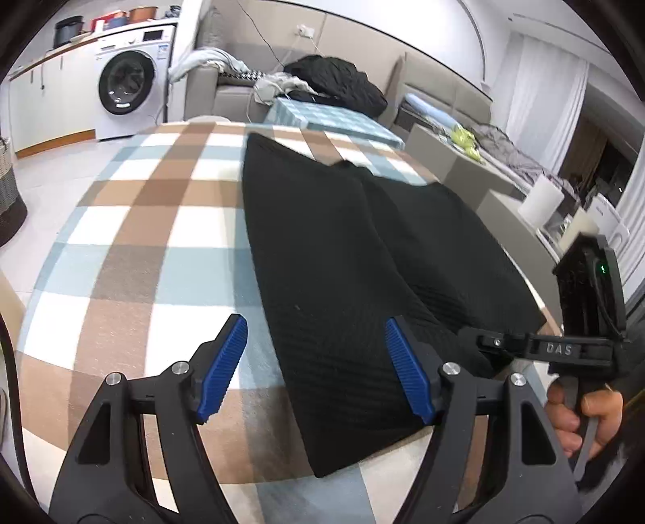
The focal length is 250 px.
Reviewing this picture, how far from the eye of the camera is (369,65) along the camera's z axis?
2360 millimetres

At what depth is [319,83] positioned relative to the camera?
1.544 meters

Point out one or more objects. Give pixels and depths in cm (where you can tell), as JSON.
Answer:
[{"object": "black ribbed knit garment", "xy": [343, 262], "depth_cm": 22.1}, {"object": "washing machine", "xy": [129, 85]}, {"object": "laundry basket", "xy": [8, 202]}, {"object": "white paper roll", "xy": [540, 202]}, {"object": "checked tablecloth", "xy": [141, 226], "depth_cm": 21.8}]

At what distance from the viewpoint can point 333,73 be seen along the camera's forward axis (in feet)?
5.297

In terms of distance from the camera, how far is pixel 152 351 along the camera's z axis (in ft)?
0.453

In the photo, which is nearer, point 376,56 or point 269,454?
point 269,454

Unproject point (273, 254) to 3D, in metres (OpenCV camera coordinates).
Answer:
(-0.037, 0.002, 0.214)

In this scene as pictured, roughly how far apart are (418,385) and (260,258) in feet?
0.548

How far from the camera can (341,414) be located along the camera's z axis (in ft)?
0.405

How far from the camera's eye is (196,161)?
1.128 feet

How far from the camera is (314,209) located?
0.815 feet

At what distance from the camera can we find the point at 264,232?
0.229 metres

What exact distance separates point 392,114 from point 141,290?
131.02 inches

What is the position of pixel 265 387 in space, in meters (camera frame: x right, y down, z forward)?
(-0.034, 0.092, 0.147)

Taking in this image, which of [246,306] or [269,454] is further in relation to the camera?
[246,306]

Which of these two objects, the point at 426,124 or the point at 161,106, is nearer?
the point at 161,106

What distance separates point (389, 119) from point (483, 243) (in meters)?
3.019

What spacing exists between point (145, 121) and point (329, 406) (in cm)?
220.6
